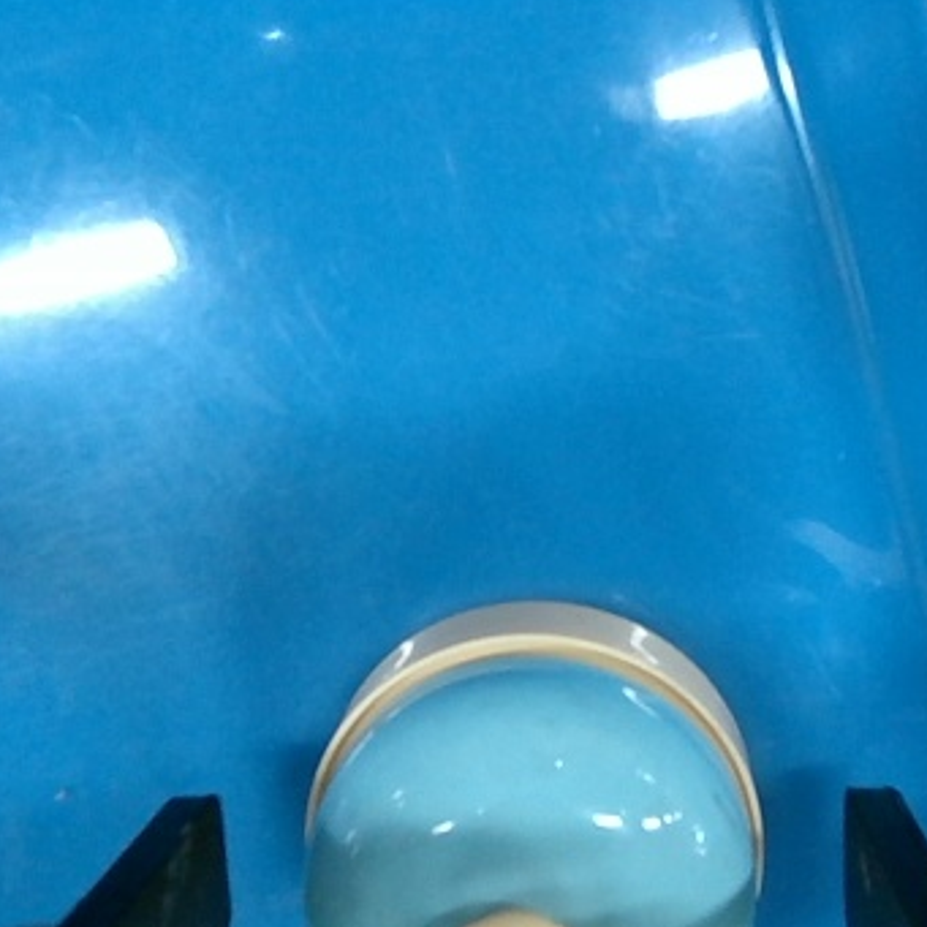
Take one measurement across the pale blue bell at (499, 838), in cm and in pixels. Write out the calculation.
Physical size ≈ 5.9 cm
Edge pixels: (305, 838), (762, 838)
Size in the image = 762 - 305 = 457 px
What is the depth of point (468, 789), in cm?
12.5
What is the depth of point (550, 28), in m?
0.141
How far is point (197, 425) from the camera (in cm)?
15.0
